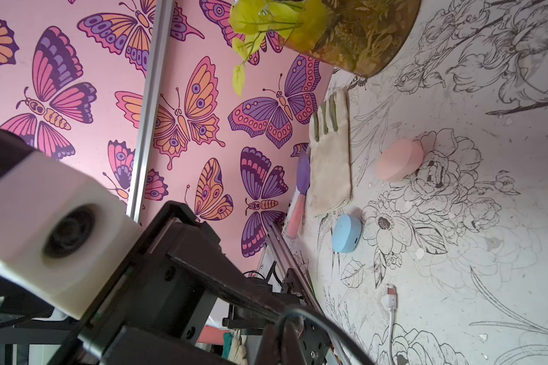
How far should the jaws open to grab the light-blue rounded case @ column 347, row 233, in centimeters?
4.1 cm

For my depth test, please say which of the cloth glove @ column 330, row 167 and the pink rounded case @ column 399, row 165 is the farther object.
the cloth glove

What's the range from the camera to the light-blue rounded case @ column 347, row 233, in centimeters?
36.5 cm

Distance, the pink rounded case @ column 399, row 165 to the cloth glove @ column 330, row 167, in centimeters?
18.7 cm

